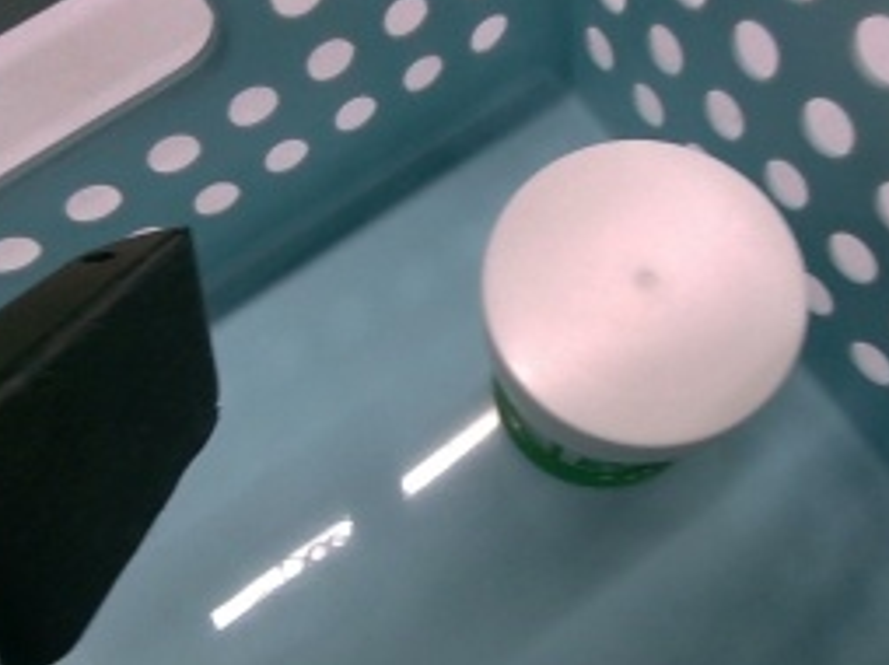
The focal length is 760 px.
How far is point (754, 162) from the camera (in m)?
0.121
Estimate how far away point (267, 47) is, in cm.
11.8
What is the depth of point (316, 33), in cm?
12.1
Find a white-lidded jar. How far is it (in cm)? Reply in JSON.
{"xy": [642, 299], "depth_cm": 9.3}
